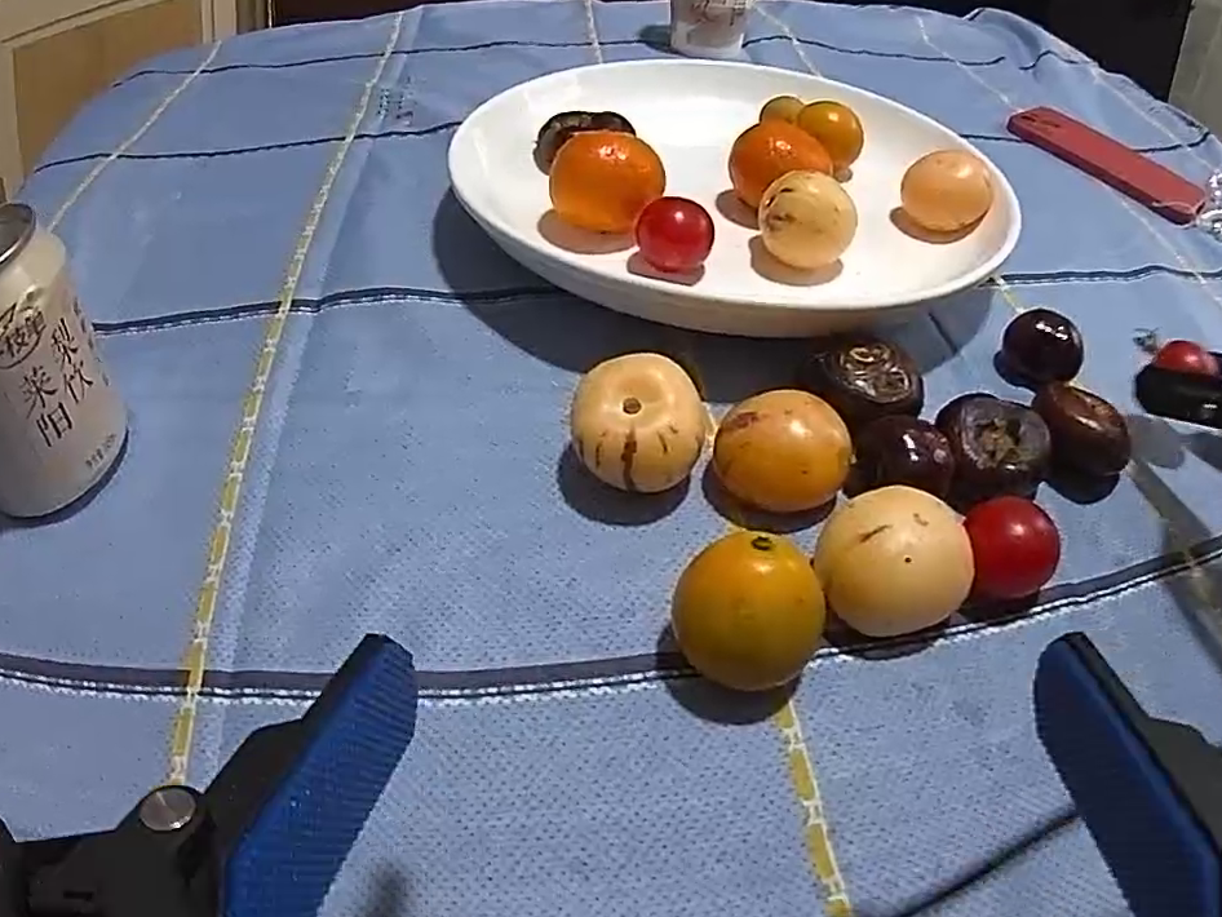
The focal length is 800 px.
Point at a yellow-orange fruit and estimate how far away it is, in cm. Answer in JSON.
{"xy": [748, 610], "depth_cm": 17.8}
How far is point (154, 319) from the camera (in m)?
0.27
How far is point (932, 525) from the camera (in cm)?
20.3
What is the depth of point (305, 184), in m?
0.35
